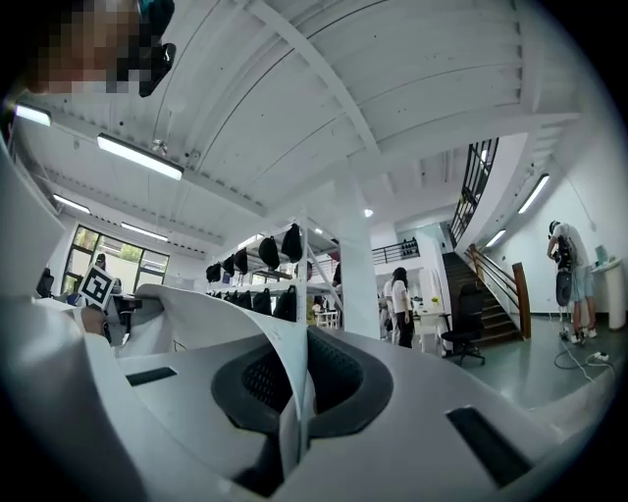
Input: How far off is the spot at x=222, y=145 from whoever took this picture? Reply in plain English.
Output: Relative to the camera, the spot at x=222, y=145 sits at a depth of 130 centimetres.
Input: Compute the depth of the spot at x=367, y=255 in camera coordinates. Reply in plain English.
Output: The picture puts the spot at x=367, y=255 at a depth of 118 centimetres.
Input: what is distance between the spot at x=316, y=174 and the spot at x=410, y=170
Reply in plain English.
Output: The estimated distance from the spot at x=410, y=170 to the spot at x=316, y=174 is 466 centimetres.
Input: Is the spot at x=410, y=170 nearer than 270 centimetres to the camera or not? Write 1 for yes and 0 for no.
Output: 0
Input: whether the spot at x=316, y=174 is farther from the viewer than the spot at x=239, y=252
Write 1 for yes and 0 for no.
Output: 1
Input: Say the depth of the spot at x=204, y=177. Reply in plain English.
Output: The range from the camera to the spot at x=204, y=177 is 165 centimetres.
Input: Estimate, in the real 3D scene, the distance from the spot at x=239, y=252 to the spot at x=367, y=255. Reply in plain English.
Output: The straight-line distance between the spot at x=239, y=252 and the spot at x=367, y=255 is 115 centimetres.
